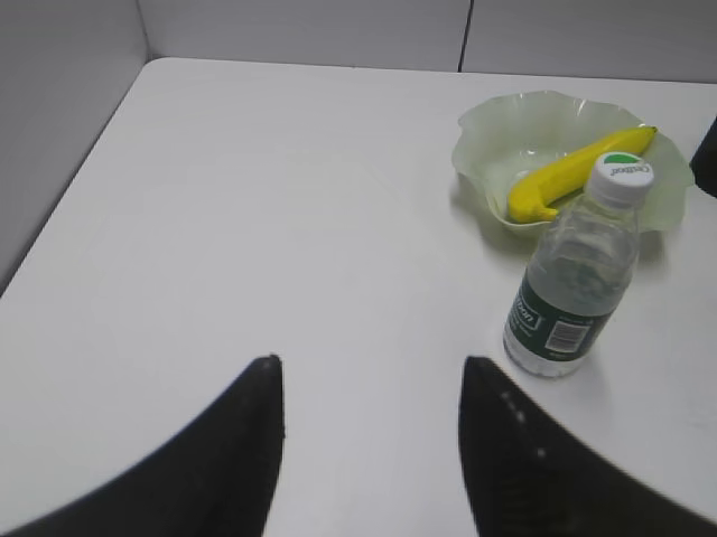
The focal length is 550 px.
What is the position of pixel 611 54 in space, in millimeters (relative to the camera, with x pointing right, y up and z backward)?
(307, 237, -677)

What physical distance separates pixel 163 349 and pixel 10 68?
252mm

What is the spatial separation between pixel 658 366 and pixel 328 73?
481 millimetres

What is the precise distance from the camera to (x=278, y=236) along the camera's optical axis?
48.3 cm

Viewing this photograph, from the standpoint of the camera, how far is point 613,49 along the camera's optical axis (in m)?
0.672

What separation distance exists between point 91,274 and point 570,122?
47.1cm

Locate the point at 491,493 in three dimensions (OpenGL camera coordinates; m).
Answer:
(0.023, -0.043, -0.097)

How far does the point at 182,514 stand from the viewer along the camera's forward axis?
2.54 inches

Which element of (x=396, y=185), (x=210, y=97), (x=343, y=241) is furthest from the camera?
(x=210, y=97)

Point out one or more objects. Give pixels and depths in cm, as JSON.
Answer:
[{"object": "bottle", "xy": [574, 281], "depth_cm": 33.1}]

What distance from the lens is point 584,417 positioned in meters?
0.376

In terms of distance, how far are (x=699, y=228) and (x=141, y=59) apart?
2.075 ft

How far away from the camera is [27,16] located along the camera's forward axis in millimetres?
450

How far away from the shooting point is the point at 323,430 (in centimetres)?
36.3

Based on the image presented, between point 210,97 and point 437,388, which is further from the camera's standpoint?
point 210,97

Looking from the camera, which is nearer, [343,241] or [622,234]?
[622,234]

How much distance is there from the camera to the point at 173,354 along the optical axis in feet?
1.308

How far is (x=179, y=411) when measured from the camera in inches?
14.52
